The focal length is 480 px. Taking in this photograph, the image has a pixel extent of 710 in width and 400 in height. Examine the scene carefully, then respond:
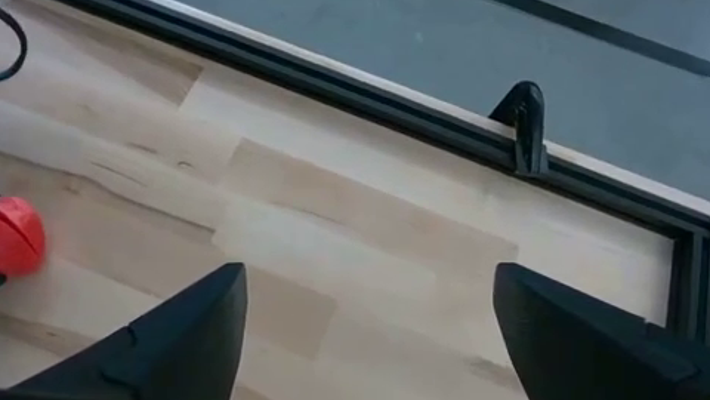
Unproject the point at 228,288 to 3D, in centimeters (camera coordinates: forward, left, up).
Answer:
(8.9, 2.4, -1.6)

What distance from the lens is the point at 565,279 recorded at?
0.357 m

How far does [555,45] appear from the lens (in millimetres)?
1587

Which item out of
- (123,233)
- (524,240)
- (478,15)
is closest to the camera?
(123,233)

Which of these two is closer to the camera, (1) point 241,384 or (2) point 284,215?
(1) point 241,384

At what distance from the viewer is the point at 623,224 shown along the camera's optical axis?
380mm

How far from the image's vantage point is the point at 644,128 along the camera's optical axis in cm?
149.7

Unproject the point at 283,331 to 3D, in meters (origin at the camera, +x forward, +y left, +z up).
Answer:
(0.317, 0.048, -0.086)

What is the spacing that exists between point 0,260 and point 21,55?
6.34 inches

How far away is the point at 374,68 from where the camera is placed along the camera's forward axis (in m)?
1.459

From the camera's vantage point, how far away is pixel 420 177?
37.2 cm

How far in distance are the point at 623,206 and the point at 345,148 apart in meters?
0.215

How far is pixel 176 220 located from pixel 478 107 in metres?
1.250

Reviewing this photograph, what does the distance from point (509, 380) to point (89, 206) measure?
31.1 centimetres

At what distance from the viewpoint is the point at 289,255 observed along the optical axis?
336 millimetres

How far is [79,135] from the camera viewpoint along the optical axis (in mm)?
348

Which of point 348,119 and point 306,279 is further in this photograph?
point 348,119

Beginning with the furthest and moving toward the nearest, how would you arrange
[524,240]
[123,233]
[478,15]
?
[478,15]
[524,240]
[123,233]

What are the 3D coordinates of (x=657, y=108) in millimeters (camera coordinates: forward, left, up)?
(1534, -946, 285)

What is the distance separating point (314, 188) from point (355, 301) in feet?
0.286

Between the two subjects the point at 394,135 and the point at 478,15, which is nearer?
the point at 394,135

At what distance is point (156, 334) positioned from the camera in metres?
0.070

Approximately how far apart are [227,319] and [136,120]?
0.318 metres
